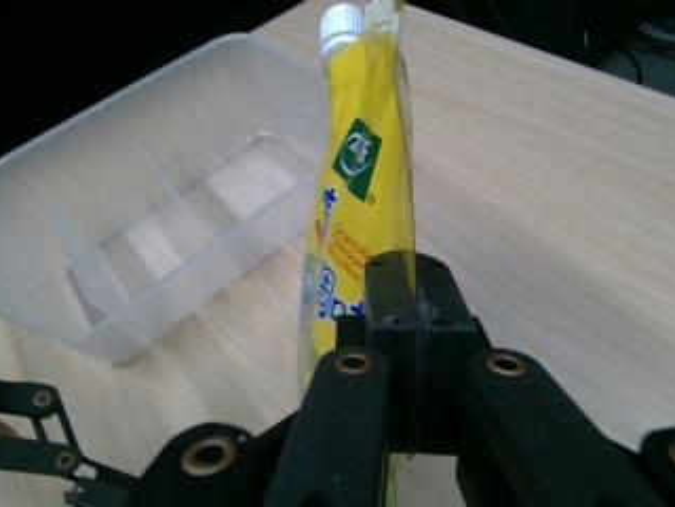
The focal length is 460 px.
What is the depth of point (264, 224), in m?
0.31
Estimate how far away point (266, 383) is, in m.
0.28
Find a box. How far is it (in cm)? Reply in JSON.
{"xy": [119, 218], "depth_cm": 37.8}
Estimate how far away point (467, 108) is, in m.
0.40
